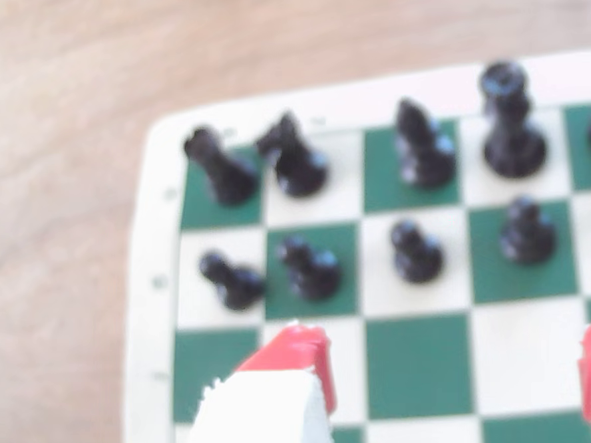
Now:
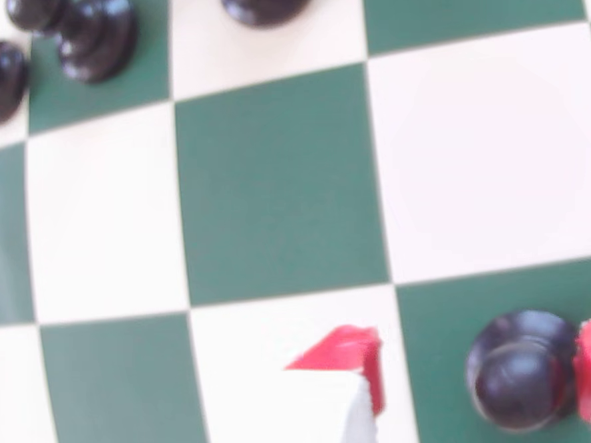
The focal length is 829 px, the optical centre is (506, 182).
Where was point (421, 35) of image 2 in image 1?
[499, 298]
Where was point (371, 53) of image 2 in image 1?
[473, 304]
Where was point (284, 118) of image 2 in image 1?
[426, 332]
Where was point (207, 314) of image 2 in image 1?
[377, 426]
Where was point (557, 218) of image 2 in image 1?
[561, 389]
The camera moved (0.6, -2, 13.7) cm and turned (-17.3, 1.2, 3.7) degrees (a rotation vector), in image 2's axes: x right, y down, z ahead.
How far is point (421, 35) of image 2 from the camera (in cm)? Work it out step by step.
Match in image 1: (499, 298)
Lens distortion: small
Corrected for the turn = (499, 298) rotated by (17.3, -1.2, -3.7) degrees = (481, 47)
Shift in x = 481 − 421 = 60 px
Pixels from centre = 481 − 506 = -25 px
Depth = (focal length × move right − pixels from centre × move ahead) ÷ shift = (829 × 0.6 − (-25) × 13.7) ÷ 60 = (497.4 − (-342.5)) ÷ 60 = 839.9 ÷ 60 = 14.0 cm
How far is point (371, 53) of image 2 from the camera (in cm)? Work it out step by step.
Match in image 1: (473, 304)
Lens distortion: small
Corrected for the turn = (473, 304) rotated by (17.3, -1.2, -3.7) degrees = (455, 54)
Shift in x = 455 − 371 = 84 px
Pixels from centre = 455 − 506 = -51 px
Depth = (focal length × move right − pixels from centre × move ahead) ÷ shift = (829 × 0.6 − (-51) × 13.7) ÷ 84 = (497.4 − (-698.7)) ÷ 84 = 1196.1 ÷ 84 = 14.2 cm
